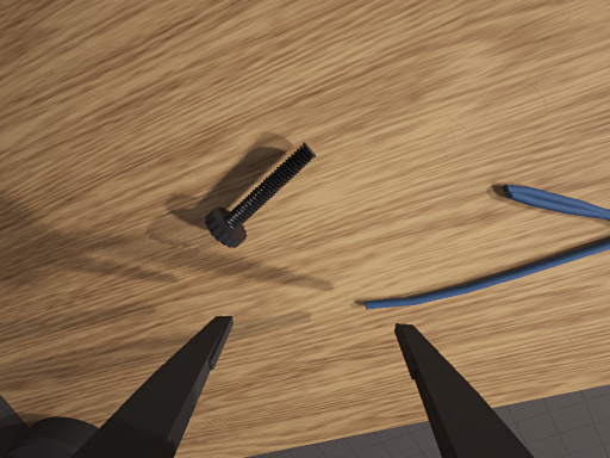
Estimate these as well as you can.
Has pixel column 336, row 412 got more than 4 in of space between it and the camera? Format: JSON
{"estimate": true}
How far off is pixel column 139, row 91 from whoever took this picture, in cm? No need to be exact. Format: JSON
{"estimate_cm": 15}
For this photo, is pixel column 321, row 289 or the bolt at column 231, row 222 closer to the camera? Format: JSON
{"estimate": "bolt at column 231, row 222"}
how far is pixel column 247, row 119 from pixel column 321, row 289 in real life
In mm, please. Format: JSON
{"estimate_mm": 108}
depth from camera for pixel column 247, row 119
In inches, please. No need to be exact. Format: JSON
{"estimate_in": 6}
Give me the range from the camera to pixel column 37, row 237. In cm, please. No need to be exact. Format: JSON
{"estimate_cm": 18}
